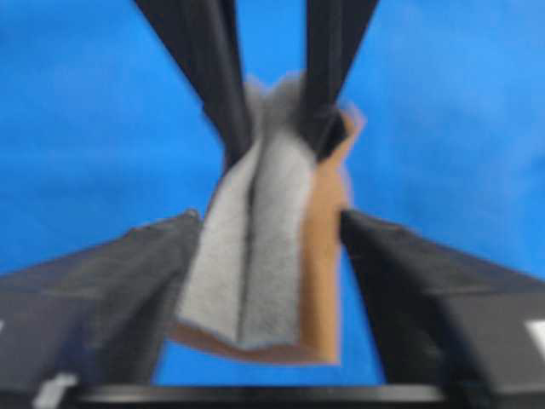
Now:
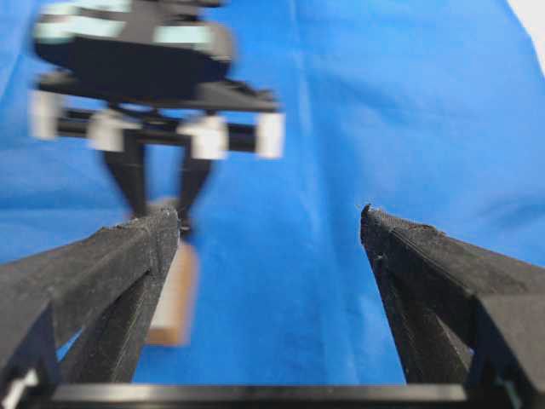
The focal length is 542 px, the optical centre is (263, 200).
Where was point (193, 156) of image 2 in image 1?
moved
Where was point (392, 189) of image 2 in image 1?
[435, 127]
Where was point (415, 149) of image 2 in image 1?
[468, 69]
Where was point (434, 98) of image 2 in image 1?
out of view
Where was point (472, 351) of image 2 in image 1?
on the gripper
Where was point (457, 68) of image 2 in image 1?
out of view
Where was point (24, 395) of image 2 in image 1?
on the gripper
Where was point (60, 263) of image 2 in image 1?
on the gripper
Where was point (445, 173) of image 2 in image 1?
[505, 104]
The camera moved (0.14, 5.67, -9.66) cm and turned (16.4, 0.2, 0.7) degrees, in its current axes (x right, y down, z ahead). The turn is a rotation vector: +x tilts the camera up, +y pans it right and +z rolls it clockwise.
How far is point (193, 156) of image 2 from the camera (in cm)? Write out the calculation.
Match in image 1: it moved, so can't triangulate
Estimated depth ≈ 28.0 cm
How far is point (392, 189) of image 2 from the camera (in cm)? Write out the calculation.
Match in image 1: (435, 127)
Lens distortion: small
Without the rotation = (435, 127) rotated by (-16.4, -0.2, -0.7) degrees = (433, 281)
Shift in y = 281 - 189 = 92 px
Pixels from centre = 281 - 200 = 81 px
Depth = (focal length * move down - pixels from centre * move ahead) / shift = (542 * 5.67 - 81 * (-9.66)) / 92 = (3073.14 - (-782.46)) / 92 = 3855.6 / 92 = 41.9 cm
